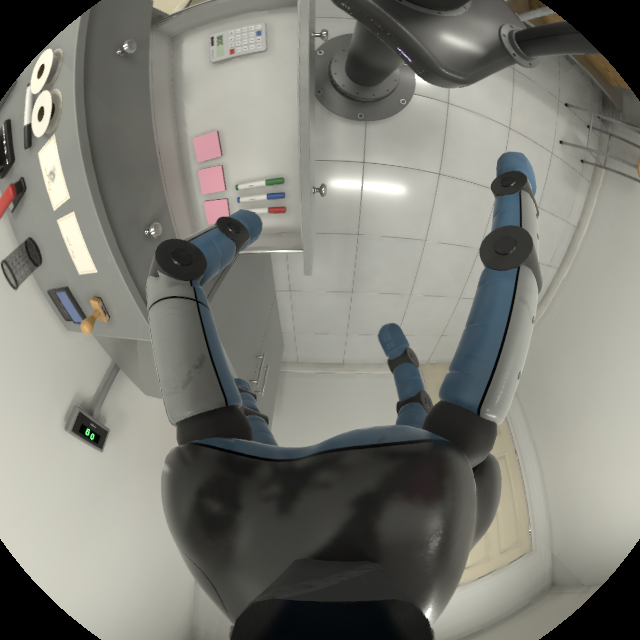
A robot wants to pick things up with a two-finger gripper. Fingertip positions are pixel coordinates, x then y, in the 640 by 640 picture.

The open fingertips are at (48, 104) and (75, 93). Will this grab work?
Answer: No

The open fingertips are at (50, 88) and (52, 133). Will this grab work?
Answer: Yes

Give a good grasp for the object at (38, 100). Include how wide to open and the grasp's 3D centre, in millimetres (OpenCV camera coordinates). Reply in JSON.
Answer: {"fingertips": [[46, 137], [53, 86]], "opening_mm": 90, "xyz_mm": [-416, -320, 58]}

